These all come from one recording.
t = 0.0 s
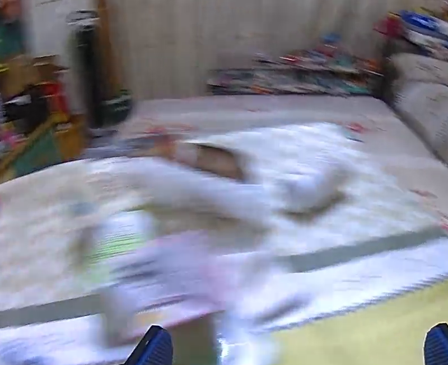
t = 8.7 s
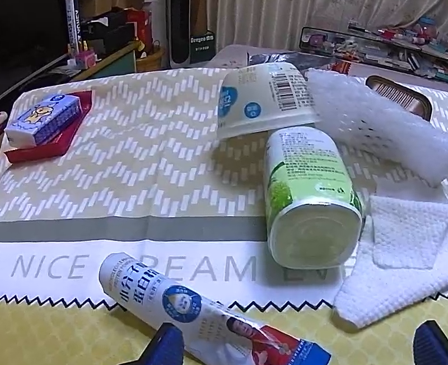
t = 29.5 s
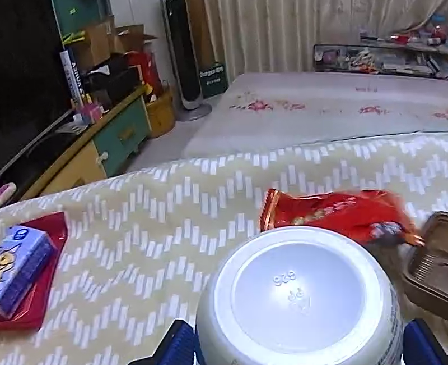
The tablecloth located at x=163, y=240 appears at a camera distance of 255 mm.
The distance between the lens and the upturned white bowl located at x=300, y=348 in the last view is 82 mm.
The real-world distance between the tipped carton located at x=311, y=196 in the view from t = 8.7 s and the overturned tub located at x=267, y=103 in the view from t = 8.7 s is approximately 101 mm.
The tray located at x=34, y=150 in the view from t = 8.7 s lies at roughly 303 mm from the camera.
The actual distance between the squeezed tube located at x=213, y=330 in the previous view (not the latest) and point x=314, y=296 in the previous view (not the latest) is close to 70 mm.
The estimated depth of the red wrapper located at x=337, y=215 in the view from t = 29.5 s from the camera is 209 mm.
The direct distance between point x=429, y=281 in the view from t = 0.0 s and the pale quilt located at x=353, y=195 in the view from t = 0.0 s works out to 152 mm.
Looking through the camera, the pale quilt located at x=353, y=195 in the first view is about 401 mm away.
